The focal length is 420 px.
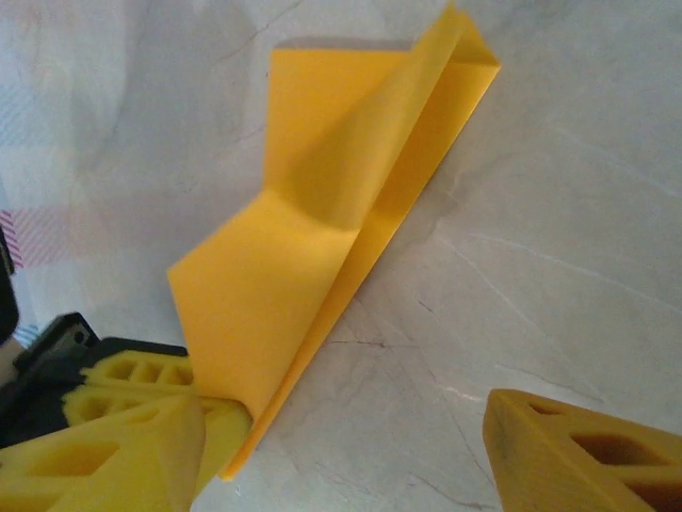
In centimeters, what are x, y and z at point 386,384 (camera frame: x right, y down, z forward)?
(1.6, 4.2, 13.8)

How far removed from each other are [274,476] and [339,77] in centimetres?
18.2

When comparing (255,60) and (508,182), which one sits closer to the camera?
(508,182)

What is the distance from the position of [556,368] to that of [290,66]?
0.390 feet

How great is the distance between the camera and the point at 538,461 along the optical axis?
0.227 ft

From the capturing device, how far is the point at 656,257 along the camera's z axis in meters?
0.081

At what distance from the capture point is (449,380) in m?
0.121

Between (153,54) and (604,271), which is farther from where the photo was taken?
(153,54)

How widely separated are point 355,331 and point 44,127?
364 mm

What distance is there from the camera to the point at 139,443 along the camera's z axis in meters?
0.069

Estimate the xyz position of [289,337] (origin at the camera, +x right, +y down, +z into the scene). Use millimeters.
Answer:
(-16, 27, 143)

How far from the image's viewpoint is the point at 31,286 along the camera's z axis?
56.1cm

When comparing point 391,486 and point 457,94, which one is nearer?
point 457,94

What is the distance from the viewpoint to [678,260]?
78 mm

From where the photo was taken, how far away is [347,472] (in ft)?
0.532

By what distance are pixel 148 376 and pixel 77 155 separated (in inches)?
8.84

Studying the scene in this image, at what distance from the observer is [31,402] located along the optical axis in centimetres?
15.5

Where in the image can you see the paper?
(320, 245)
